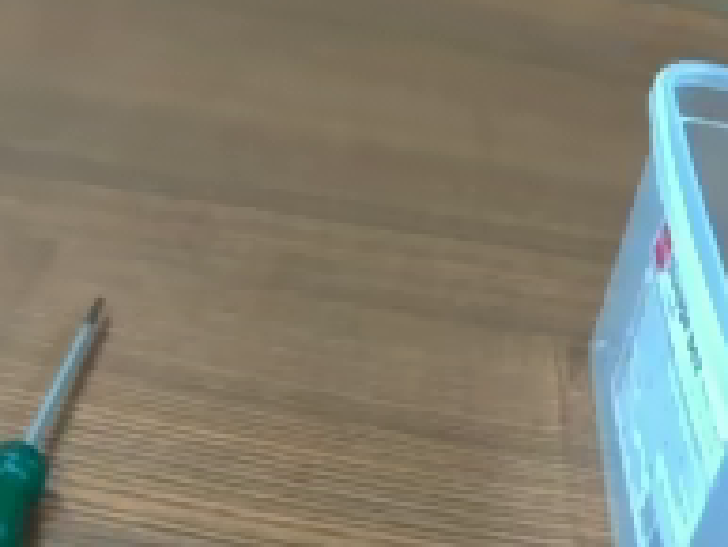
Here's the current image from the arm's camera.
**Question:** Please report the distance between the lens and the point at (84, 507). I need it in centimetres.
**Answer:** 30.5 centimetres

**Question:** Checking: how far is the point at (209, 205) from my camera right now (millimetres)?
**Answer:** 407 millimetres

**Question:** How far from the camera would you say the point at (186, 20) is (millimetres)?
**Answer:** 502 millimetres

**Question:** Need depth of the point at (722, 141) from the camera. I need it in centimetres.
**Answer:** 34.3 centimetres

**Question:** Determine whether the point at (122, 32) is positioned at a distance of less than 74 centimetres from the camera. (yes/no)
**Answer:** yes

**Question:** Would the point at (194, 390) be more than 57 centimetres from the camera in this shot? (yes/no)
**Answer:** no

